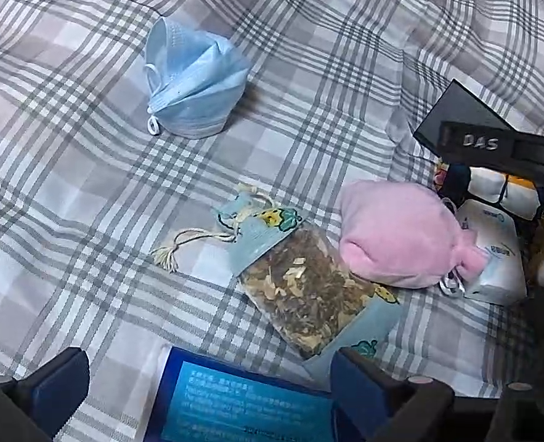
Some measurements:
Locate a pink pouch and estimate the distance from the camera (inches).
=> (x=397, y=231), 10.9 inches
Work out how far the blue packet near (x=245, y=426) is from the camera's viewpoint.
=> 7.3 inches
